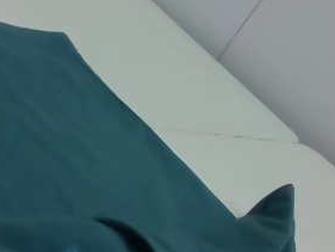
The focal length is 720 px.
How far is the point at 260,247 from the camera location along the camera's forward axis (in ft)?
1.715

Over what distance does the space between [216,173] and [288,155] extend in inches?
8.04

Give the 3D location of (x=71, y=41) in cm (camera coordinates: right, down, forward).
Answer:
(-9.4, -8.3, 70.1)

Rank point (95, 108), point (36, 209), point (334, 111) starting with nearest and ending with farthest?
point (36, 209)
point (95, 108)
point (334, 111)

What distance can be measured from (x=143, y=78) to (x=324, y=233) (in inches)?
9.27

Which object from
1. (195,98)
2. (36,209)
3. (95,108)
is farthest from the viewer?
(195,98)

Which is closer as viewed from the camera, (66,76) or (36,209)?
(36,209)

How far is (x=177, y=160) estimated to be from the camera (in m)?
0.613

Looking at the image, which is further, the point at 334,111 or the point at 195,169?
the point at 334,111

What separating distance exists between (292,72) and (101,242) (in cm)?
62.2

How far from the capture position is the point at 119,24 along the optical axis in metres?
0.882

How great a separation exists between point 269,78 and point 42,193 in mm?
606

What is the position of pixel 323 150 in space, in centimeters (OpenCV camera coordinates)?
(19.8, 3.1, 95.9)

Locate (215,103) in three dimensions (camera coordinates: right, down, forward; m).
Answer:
(0.054, -0.026, 0.844)

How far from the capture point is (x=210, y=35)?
1059mm

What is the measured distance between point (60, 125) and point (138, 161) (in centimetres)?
7.1

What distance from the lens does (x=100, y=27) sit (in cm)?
82.5

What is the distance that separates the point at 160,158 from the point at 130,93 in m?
0.118

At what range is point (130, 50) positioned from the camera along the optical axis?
813 millimetres

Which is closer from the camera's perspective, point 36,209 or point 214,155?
point 36,209

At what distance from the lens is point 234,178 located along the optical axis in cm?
67.8

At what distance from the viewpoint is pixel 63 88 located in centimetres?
60.5

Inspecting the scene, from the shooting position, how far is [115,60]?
758 mm
